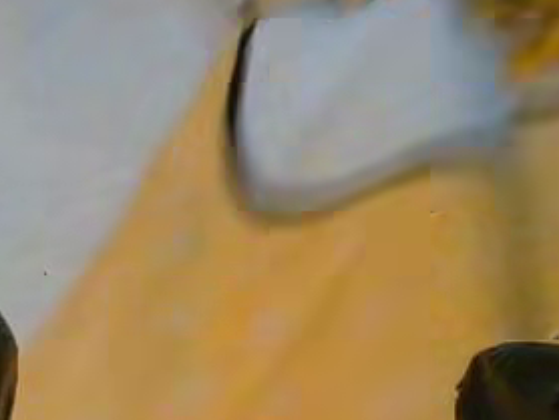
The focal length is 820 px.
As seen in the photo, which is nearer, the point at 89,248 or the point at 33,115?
the point at 89,248

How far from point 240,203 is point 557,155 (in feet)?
0.33

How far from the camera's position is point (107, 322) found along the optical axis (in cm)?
25.4

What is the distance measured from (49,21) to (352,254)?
0.936 feet

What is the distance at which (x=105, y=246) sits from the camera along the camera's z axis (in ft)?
0.96

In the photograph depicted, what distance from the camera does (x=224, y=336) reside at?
24.0cm

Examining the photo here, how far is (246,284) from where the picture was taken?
9.83 inches

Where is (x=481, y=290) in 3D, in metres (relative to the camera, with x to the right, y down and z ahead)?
(0.056, 0.023, 0.238)

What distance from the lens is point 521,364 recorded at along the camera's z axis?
0.310 ft

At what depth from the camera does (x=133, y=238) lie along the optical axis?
274 millimetres

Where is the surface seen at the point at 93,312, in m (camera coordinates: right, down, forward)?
(-0.061, 0.033, 0.259)

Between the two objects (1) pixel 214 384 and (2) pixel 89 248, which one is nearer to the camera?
(1) pixel 214 384

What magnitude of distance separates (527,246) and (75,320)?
0.463ft

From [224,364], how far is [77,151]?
156mm

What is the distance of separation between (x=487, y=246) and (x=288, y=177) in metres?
0.06

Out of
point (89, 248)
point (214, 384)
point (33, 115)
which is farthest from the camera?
point (33, 115)

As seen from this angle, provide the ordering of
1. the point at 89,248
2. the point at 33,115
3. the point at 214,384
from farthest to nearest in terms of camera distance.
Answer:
the point at 33,115 > the point at 89,248 > the point at 214,384

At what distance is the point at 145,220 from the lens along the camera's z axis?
278 mm

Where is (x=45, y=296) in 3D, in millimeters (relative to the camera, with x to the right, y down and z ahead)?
(-84, 31, 282)

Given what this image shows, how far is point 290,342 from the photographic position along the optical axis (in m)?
0.23

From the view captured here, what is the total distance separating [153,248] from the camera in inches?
10.57

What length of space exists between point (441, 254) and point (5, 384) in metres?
0.17
